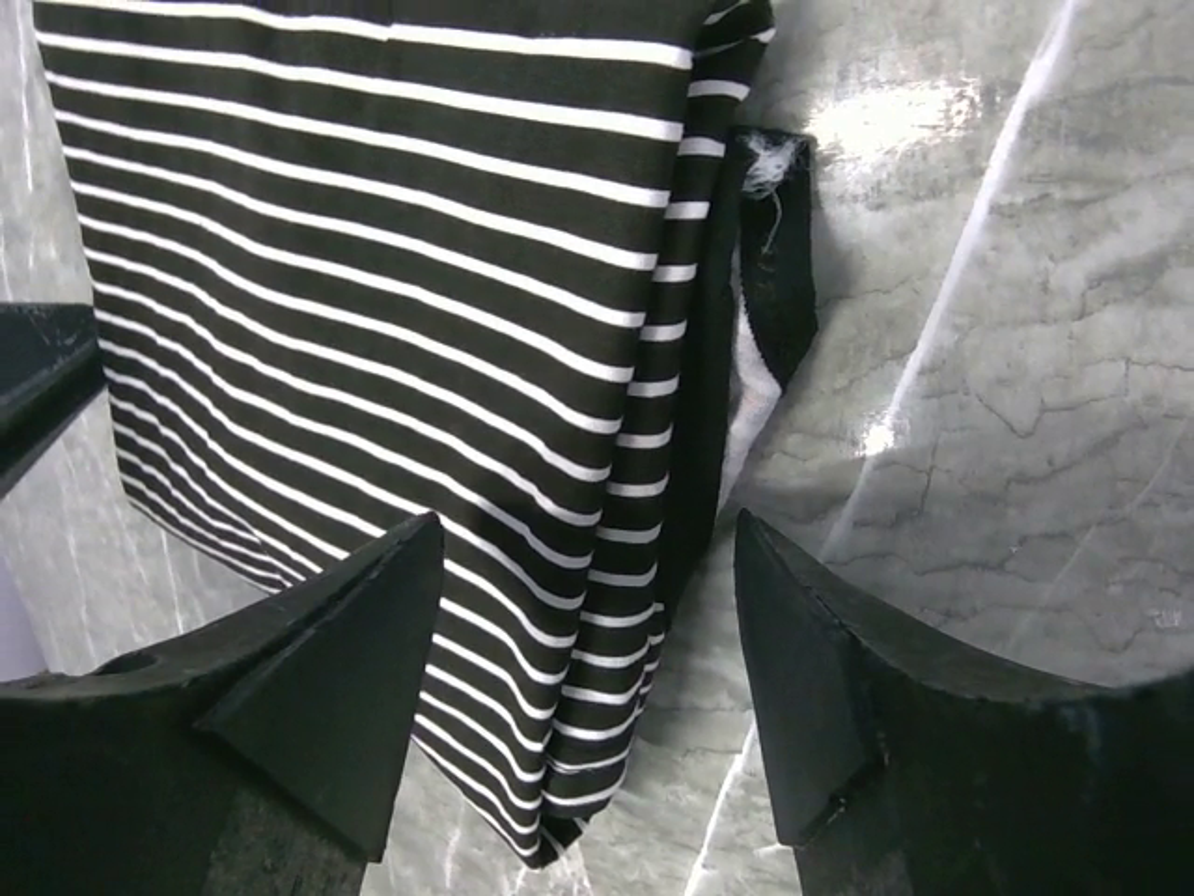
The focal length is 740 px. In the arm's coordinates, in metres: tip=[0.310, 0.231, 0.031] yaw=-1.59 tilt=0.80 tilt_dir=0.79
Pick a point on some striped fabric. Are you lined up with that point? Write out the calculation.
Striped fabric: at (396, 232)
Where the gripper would land if lowered straight down: (585, 535)
Gap right in the image ≈ -0.040 m
Gap up in the image ≈ 0.058 m
Image right, in the arm's axes = (cos(yaw), sin(yaw)) = (cos(-1.59), sin(-1.59)) = (-0.019, -1.000)
Image up, in the arm's axes = (-sin(yaw), cos(yaw)) = (1.000, -0.019)
Move = gap right · image right + gap up · image up = -0.040 · (-0.019, -1.000) + 0.058 · (1.000, -0.019) = (0.059, 0.039) m
New position = tip + move = (0.310, 0.231) + (0.059, 0.039) = (0.369, 0.270) m
Distance to move = √(0.059² + 0.039²) = 0.071 m
Lined up (within 0.02 m)? 0.071 ≥ 0.02, so no
